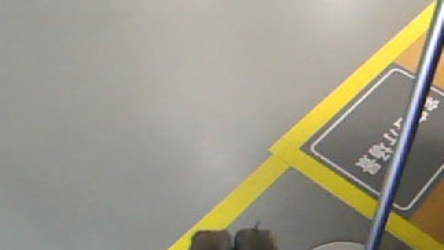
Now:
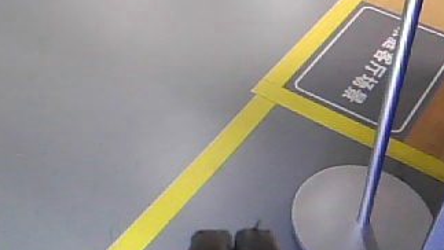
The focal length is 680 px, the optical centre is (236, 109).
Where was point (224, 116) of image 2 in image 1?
[239, 173]
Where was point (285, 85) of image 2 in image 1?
[302, 147]
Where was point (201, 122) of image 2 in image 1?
[216, 178]
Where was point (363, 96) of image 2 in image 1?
[377, 167]
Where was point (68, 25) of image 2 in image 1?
[105, 61]
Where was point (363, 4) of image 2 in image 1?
[393, 66]
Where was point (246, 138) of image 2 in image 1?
[256, 199]
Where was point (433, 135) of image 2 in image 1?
[440, 217]
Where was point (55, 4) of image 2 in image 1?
[97, 37]
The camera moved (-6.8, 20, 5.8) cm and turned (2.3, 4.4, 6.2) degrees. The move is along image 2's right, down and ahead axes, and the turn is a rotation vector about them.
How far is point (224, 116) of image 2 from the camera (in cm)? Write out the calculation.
Same point in image 1: (239, 173)
Lens distortion: small
Corrected for the turn = (239, 173) rotated by (-2.3, -4.4, -6.2) degrees = (195, 203)
Shift in y = 203 - 116 = 87 px
Pixels from centre = 203 - 109 = 94 px
Depth = (focal length * move down - pixels from centre * move ahead) / shift = (680 * 20 - 94 * 5.8) / 87 = (13600 - 545.2) / 87 = 13054.8 / 87 = 150.1 cm
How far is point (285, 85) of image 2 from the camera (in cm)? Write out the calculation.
Same point in image 1: (302, 147)
Lens distortion: small
Corrected for the turn = (302, 147) rotated by (-2.3, -4.4, -6.2) degrees = (255, 170)
Shift in y = 170 - 85 = 85 px
Pixels from centre = 170 - 109 = 61 px
Depth = (focal length * move down - pixels from centre * move ahead) / shift = (680 * 20 - 61 * 5.8) / 85 = (13600 - 353.8) / 85 = 13246.2 / 85 = 155.8 cm
